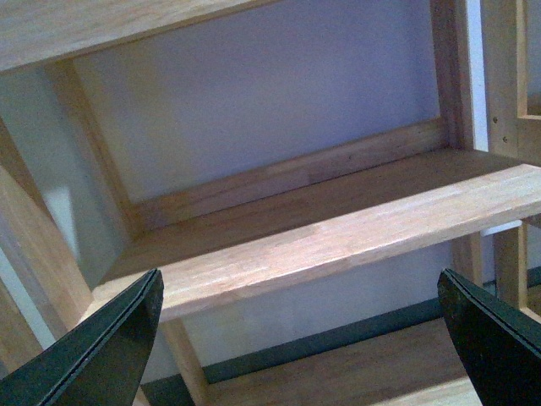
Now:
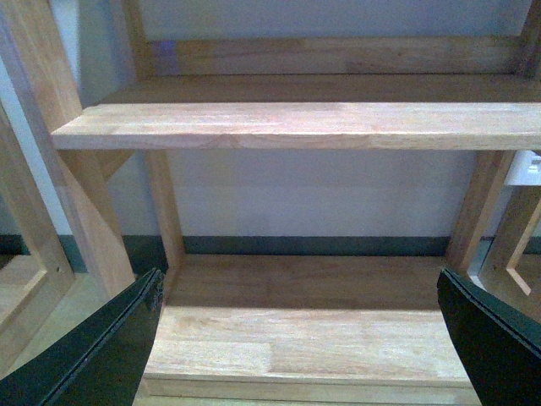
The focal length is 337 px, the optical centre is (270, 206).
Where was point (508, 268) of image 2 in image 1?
[521, 308]
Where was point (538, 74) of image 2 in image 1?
[467, 144]
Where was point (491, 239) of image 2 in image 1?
[494, 283]
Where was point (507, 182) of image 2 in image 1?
[484, 234]
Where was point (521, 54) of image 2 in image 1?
[447, 131]
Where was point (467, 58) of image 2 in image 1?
[406, 145]
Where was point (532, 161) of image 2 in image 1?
hidden
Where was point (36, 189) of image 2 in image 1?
hidden
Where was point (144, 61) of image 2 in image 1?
[134, 224]
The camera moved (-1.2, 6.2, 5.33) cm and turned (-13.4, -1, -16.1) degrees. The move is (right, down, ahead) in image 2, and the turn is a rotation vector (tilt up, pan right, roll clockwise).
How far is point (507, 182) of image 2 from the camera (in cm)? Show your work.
Match in image 1: (484, 234)
Lens distortion: small
Without the rotation = (484, 234) rotated by (13.4, 1, 16.1) degrees = (484, 215)
Disparity in y = 215 - 182 = 33 px
Pixels from centre = 215 - 206 = 9 px
Depth = (focal length * move down - pixels from centre * move ahead) / disparity = (337 * 6.2 - 9 * 5.33) / 33 = (2089.4 - 47.97) / 33 = 2041.43 / 33 = 61.9 cm
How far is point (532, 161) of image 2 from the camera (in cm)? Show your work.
Match in image 1: hidden, so can't triangulate
Depth: about 58.4 cm
